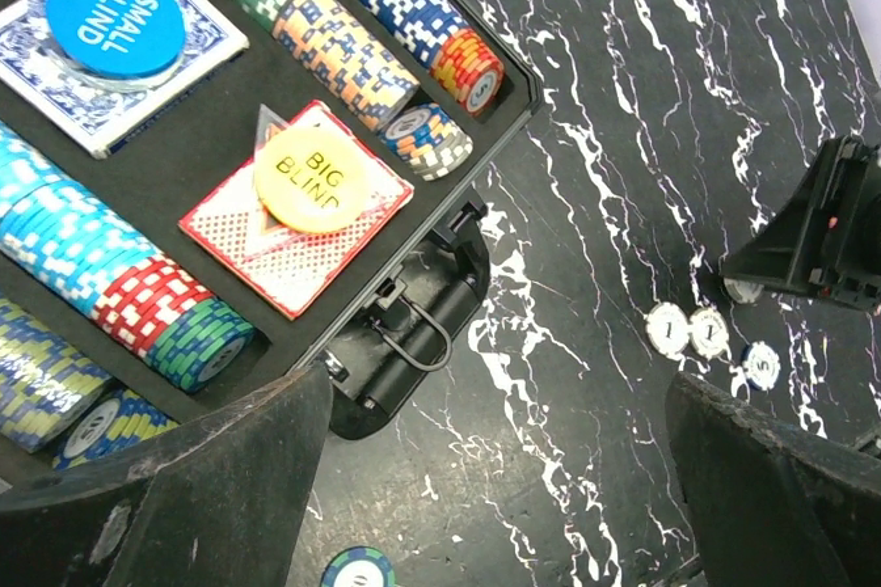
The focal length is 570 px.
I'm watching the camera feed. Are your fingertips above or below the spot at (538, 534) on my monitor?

above

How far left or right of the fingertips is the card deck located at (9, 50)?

left by 0.202 meters

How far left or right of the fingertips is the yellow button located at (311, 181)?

left by 0.084 meters

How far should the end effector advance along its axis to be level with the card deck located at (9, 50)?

roughly 0.150 meters

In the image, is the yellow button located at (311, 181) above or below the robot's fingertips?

above

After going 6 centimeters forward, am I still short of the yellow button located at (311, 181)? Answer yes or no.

yes

